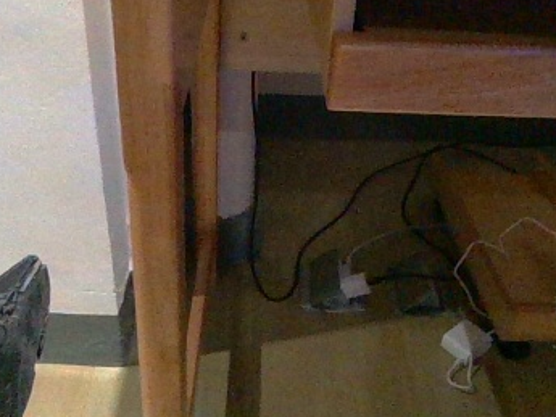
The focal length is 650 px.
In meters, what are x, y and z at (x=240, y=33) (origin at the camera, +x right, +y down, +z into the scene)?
(-0.050, -0.235, 0.841)

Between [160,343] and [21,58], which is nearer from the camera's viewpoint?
[160,343]

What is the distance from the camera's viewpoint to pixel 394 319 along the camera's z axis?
112.2 cm

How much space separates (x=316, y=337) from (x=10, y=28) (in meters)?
0.674

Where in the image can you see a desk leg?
[153,240]

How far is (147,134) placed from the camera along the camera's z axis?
1.367 feet

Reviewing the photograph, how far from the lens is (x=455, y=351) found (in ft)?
3.478

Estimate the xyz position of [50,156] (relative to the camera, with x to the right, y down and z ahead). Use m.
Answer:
(-0.272, -0.062, 0.755)

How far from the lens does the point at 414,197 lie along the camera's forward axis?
1408 millimetres

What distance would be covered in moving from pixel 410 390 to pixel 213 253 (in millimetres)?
379

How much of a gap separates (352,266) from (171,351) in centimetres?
70.4

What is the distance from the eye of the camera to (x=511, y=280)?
109.8 cm

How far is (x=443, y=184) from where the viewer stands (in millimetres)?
1346

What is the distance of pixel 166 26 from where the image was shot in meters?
0.373

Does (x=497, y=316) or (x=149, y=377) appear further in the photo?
(x=497, y=316)

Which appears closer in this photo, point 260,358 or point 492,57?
point 492,57

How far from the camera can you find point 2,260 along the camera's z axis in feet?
2.803

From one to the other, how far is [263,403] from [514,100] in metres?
0.689
